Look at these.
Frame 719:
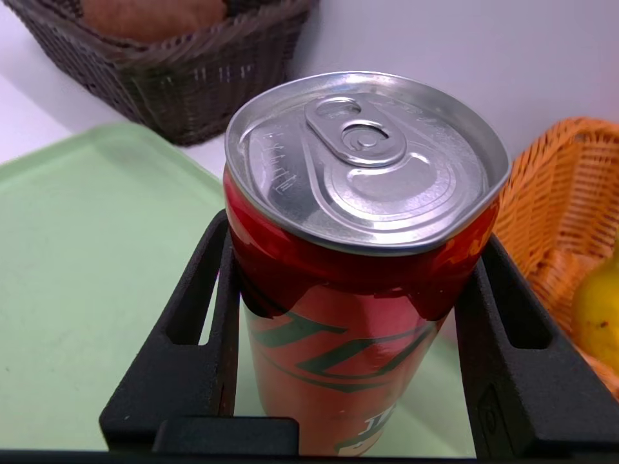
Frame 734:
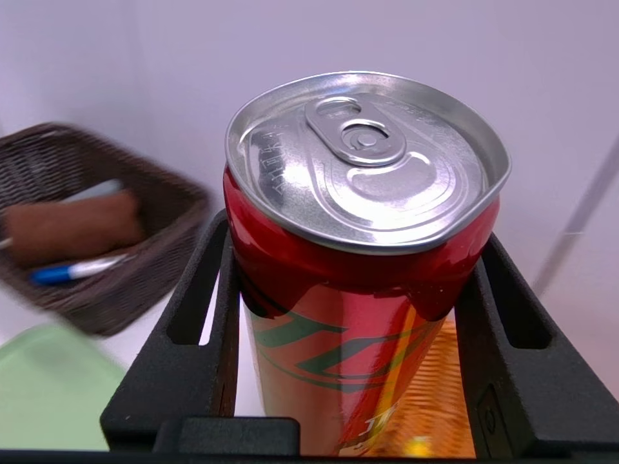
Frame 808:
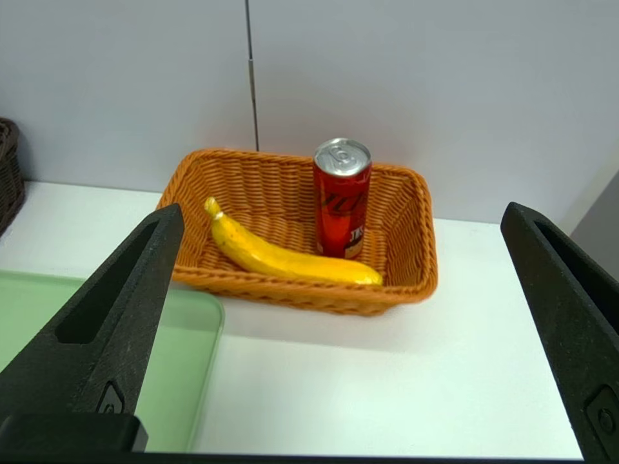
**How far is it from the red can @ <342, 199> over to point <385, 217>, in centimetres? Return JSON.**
{"answer_cm": 13.6}

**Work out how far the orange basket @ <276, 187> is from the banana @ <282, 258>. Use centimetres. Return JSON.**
{"answer_cm": 11.6}

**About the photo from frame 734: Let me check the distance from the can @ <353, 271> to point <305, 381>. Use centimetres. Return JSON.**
{"answer_cm": 4.8}

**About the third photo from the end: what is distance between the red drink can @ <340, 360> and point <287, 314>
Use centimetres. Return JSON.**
{"answer_cm": 1.9}

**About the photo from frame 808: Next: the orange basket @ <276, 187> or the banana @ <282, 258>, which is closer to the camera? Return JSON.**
{"answer": "banana"}

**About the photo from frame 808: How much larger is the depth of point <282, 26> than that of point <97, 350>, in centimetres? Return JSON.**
{"answer_cm": 33.5}

